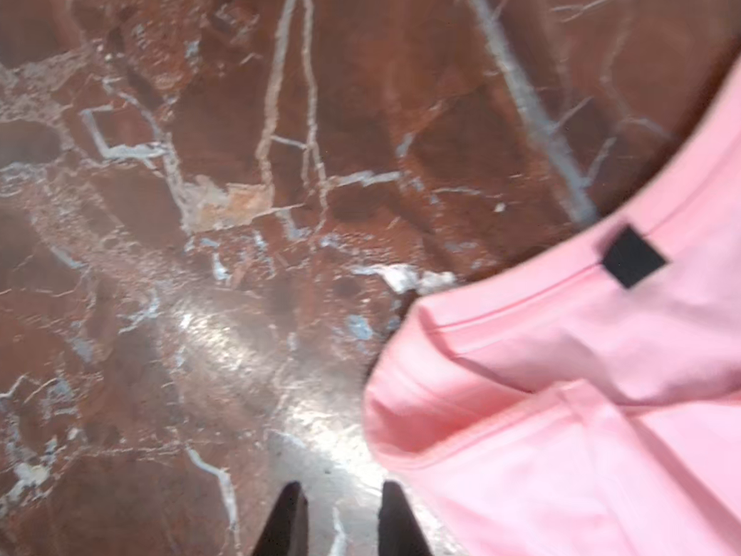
Tell me whether the pink t-shirt at <721, 455> sits left of the fingers. Answer yes or no. no
Project the fingertip-to-pink t-shirt at <721, 455> vector onto the approach axis: how long is it (inches)? 2.3
